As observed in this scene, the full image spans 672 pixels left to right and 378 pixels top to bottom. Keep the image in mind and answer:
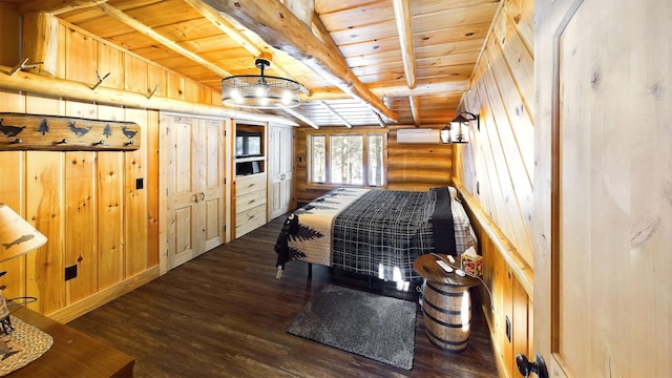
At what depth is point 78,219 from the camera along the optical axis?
2.64 m

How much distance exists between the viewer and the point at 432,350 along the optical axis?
86.4 inches

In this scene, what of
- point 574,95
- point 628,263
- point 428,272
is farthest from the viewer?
point 428,272

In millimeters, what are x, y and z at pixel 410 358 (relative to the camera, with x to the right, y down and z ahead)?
(542, 1241, 2090)

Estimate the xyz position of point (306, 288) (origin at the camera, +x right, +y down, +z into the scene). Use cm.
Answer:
(-33, 109, 313)

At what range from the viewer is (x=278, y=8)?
4.97 ft

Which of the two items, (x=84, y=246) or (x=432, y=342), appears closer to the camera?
(x=432, y=342)

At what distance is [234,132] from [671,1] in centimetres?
477

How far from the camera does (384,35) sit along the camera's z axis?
2510 millimetres

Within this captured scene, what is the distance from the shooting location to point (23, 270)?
89.0 inches

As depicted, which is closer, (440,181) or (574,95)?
(574,95)

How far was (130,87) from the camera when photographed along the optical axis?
299 centimetres

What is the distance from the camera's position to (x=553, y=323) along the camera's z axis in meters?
0.73

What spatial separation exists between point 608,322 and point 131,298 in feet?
11.9

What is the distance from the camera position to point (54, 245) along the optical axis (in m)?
2.45

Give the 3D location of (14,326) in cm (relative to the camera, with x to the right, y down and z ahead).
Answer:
(-149, 64, 132)

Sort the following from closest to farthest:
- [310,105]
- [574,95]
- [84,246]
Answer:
[574,95], [84,246], [310,105]

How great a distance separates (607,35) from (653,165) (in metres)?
0.26

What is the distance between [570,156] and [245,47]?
2.91 meters

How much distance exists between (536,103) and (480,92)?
2153 mm

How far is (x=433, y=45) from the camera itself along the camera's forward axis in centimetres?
262

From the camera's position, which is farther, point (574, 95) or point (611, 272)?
point (574, 95)

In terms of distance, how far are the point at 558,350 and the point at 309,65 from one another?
2.10m
